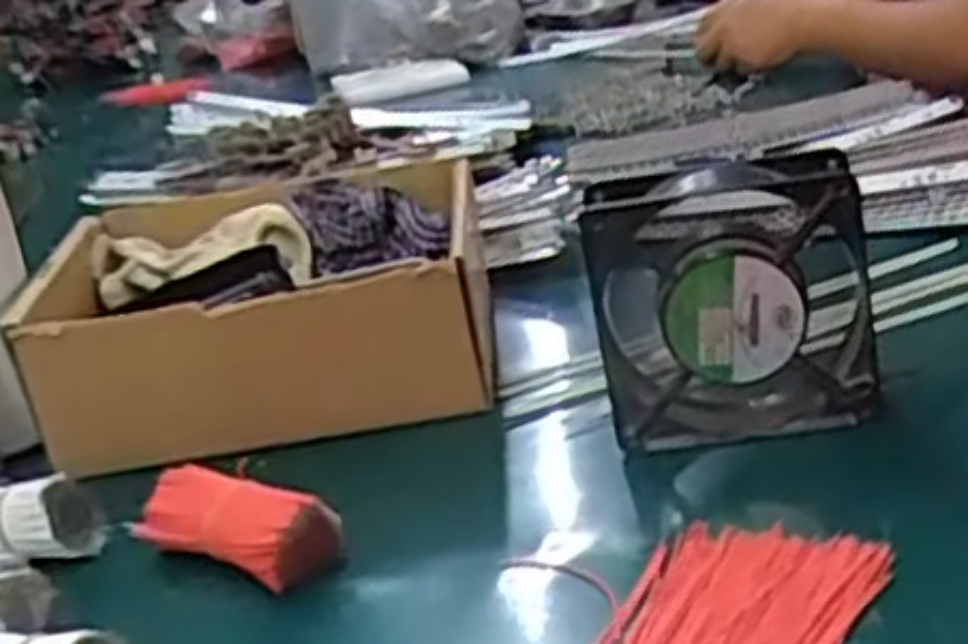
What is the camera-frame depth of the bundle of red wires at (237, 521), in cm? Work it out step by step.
Edge pixels: (153, 488), (342, 561)
Physical span parallel to the image plane ≈ 8.3 cm
Span in pixels = √((342 - 153)² + (561 - 488)²) = 203 px
Focal length ≈ 1350 px
Depth = focal length · physical span / span in pixels = 1350 · 8.3 / 203 = 55.2 cm
